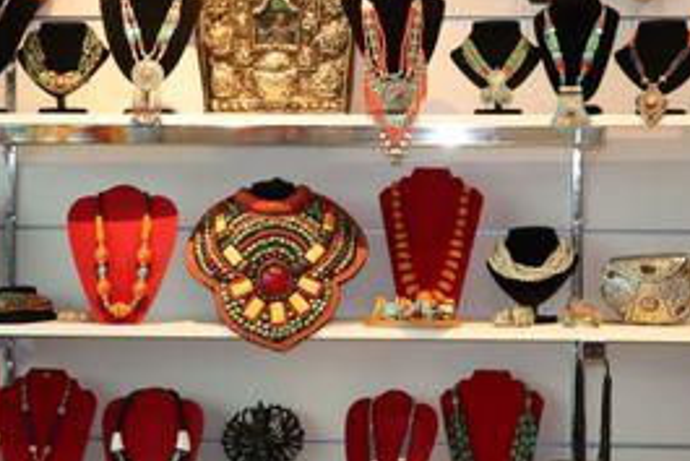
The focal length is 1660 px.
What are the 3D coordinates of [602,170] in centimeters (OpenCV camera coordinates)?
(55, -13, 354)

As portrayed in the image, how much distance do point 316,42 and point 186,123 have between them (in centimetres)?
35

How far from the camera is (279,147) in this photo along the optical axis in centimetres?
357

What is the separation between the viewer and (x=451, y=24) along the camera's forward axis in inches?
140

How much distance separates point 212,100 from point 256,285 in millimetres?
399

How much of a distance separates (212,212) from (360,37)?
1.57 feet

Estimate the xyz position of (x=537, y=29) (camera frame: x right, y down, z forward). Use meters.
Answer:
(0.39, -0.40, 3.32)

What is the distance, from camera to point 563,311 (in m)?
3.39

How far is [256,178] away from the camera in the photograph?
3.59 m

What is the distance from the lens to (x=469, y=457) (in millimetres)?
3440

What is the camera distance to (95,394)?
3.57 metres

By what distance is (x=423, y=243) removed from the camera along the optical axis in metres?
3.44

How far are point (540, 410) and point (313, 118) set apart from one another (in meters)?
0.78

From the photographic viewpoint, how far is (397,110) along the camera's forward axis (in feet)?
10.7

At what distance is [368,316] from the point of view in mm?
3444

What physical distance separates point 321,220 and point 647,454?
0.86 metres

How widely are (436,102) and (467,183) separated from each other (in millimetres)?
186

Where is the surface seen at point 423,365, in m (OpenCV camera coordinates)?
(0.17, 0.29, 3.57)
